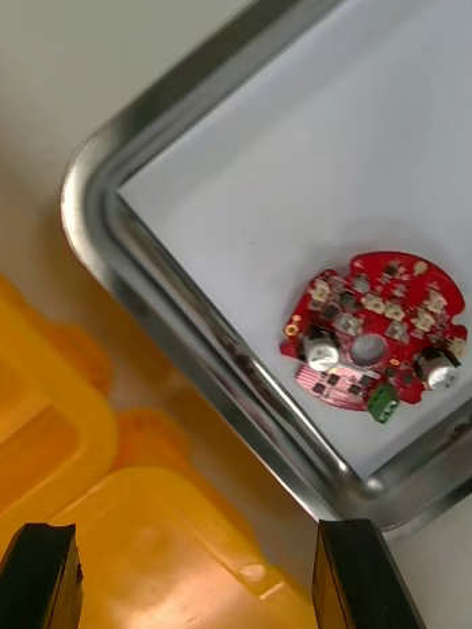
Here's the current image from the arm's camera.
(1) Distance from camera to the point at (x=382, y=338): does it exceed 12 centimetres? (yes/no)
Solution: yes
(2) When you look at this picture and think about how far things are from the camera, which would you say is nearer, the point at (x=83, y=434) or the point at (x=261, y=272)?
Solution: the point at (x=83, y=434)
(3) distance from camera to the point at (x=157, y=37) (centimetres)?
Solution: 22.5 centimetres
